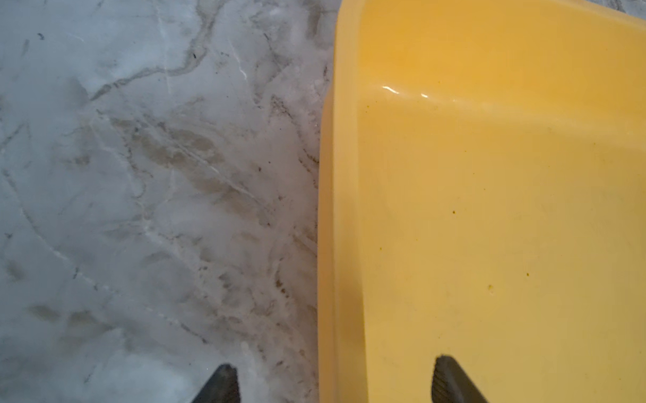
Operator: the point at <198, 95> further than 400 millimetres from cam
True or false?
Robot: false
Operator: Which object has the greater depth, the point at <5, 370> or the point at <436, 27>?
Robot: the point at <436, 27>
Operator: Estimate the distance between the camera and the point at <452, 97>. Answer in mm.
Robot: 192 millimetres
Operator: Tell which is farther away: the point at <291, 382> or the point at <430, 102>.
Robot: the point at <430, 102>
Operator: Not the pixel distance, the real one: how far is the point at <5, 370> from the point at <430, 102> in mm?
Robot: 207 millimetres
